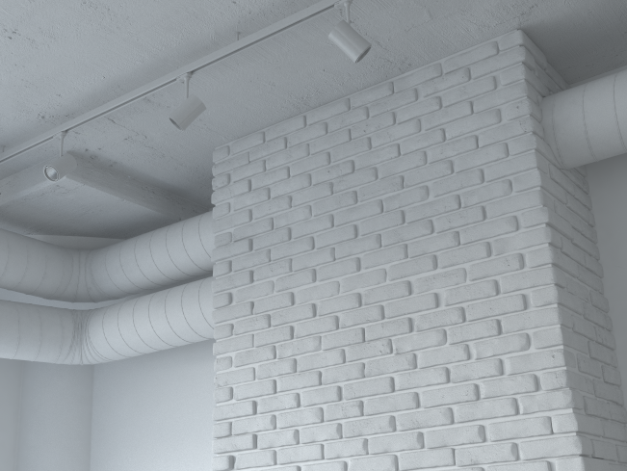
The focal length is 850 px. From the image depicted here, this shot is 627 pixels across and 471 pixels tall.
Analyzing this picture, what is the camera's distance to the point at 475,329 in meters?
3.20

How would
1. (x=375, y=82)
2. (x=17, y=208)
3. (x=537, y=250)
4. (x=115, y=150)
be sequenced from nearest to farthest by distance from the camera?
(x=537, y=250)
(x=375, y=82)
(x=115, y=150)
(x=17, y=208)

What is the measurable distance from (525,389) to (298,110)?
5.60ft

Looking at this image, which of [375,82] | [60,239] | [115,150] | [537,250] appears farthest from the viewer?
[60,239]

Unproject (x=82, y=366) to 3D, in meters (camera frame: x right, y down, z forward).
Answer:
(-1.43, 0.81, 5.29)

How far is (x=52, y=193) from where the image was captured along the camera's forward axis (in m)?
4.43

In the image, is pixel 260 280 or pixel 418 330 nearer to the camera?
pixel 418 330

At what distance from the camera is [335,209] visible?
3761 mm

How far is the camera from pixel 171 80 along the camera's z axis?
3.57 m

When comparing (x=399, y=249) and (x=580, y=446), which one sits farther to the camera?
(x=399, y=249)

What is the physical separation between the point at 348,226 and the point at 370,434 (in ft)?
2.91

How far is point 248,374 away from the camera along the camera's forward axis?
381 cm

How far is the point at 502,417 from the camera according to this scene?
3066mm

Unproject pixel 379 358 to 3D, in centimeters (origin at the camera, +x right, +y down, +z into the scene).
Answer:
(27, 50, 343)

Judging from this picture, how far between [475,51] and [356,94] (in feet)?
1.90

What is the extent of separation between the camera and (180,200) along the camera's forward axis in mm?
4902

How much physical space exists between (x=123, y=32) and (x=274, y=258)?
1192mm

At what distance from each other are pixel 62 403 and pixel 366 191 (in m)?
2.60

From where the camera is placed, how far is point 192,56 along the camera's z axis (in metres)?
3.53

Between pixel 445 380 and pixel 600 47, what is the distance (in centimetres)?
157

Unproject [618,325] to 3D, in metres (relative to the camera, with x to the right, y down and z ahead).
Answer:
(1.24, 0.37, 3.49)

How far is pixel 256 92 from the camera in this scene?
3.83 metres

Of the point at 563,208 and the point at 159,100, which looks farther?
the point at 159,100
